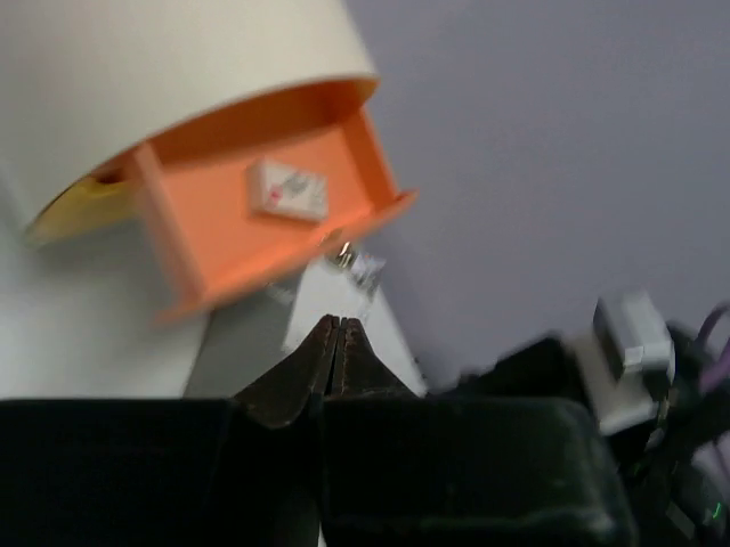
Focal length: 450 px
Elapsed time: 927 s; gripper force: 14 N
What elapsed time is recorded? 927 seconds
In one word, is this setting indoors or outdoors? Indoors
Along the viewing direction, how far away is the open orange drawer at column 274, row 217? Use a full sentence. The open orange drawer at column 274, row 217 appears at a camera distance of 11.2 inches.
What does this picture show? A tilted, slightly blurry view from a gripper shows an open orange drawer with a small white box inside, in front of a plain greyish wall, with dark equipment at the lower right.
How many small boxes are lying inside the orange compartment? There is one small box inside it.
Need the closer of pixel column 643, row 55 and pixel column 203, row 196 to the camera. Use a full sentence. Between pixel column 643, row 55 and pixel column 203, row 196, the one closer to the camera is pixel column 203, row 196.
